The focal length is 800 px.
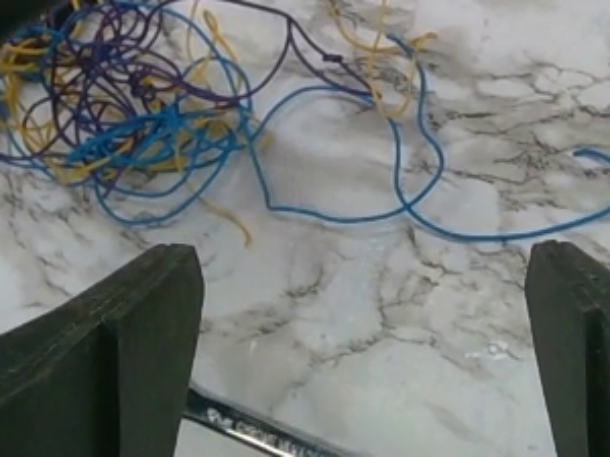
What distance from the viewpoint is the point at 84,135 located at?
39.3 centimetres

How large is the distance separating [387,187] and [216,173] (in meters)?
0.083

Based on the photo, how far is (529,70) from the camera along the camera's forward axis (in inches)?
12.98

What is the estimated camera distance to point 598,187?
12.00 inches

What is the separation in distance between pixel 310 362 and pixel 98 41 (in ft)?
0.634

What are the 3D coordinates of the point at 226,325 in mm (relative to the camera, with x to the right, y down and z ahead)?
(-32, 41, 350)

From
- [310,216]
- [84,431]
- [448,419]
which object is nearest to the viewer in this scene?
[84,431]

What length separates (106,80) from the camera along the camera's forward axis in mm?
388

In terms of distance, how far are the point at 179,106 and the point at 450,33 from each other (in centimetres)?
13.2

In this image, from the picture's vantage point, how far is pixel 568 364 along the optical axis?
12.0 cm

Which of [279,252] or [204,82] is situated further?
[204,82]

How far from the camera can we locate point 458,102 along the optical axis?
33.8 centimetres

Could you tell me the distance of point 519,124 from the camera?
1.066 feet

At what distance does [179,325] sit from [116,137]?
260 mm

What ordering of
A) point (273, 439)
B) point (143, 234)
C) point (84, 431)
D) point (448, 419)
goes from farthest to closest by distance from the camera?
point (143, 234) → point (273, 439) → point (448, 419) → point (84, 431)

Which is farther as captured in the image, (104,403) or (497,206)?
(497,206)

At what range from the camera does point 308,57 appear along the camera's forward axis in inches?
14.75

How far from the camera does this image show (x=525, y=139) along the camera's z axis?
322 millimetres

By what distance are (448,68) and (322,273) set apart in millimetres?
105

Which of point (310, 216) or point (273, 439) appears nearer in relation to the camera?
point (273, 439)

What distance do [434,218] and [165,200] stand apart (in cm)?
12.9

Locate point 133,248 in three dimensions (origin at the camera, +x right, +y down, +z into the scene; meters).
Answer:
(-0.078, 0.009, 0.381)

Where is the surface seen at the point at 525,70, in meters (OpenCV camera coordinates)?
(0.094, -0.068, 0.331)
